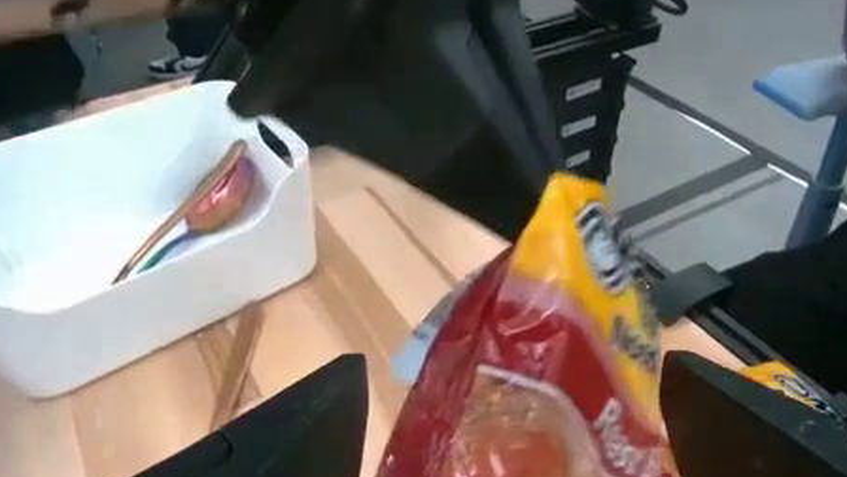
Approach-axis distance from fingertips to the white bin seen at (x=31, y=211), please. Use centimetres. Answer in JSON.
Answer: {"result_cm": 27.3}
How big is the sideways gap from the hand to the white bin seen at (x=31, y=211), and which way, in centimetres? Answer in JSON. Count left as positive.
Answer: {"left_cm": 28.6}
